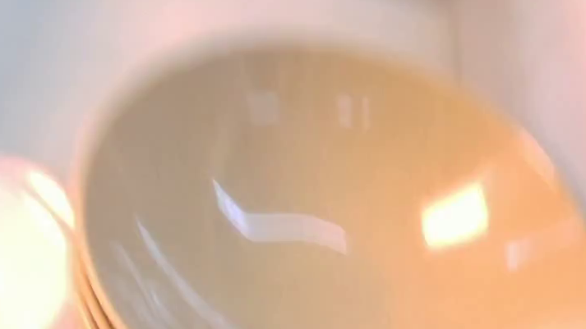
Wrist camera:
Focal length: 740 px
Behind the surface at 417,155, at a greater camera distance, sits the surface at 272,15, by 17.0 centimetres.
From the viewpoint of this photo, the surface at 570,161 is 35.9 centimetres away.
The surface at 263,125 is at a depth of 34.3 centimetres.
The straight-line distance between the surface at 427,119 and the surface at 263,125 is 7.7 centimetres.
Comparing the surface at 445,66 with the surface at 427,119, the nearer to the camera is the surface at 427,119.
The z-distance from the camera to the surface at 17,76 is 43.4 centimetres.
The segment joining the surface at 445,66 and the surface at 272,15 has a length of 12.6 centimetres.
